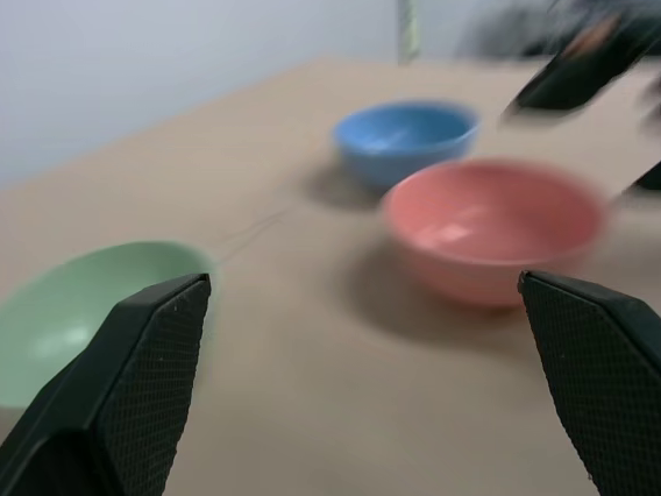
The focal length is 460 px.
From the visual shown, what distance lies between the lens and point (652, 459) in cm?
6.4

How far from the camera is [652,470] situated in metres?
0.06

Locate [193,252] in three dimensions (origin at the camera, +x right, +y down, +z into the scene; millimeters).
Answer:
(-94, 3, 315)

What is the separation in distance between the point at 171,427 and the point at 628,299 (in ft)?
0.26

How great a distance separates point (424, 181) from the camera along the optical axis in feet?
1.13

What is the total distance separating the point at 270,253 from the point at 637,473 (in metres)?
0.32

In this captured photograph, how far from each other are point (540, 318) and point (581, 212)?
229 millimetres

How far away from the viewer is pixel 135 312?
0.07m

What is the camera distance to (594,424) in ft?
0.25

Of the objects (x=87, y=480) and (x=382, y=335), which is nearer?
(x=87, y=480)

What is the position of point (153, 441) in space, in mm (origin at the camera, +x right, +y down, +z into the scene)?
(-27, 30, 70)

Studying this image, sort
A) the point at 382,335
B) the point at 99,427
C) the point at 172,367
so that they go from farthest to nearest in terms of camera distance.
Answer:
the point at 382,335, the point at 172,367, the point at 99,427

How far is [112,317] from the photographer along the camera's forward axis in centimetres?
7.2

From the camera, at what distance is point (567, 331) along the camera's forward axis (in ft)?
0.28

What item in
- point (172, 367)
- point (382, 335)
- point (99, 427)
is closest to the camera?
point (99, 427)

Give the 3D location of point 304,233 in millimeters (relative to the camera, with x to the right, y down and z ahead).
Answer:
(-22, -12, 386)

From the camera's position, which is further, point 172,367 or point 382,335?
point 382,335

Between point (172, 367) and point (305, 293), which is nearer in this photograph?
point (172, 367)

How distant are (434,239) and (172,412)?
28.0 centimetres

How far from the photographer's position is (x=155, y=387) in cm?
7.1

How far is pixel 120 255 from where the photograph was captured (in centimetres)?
32.7

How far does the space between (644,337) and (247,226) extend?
364mm
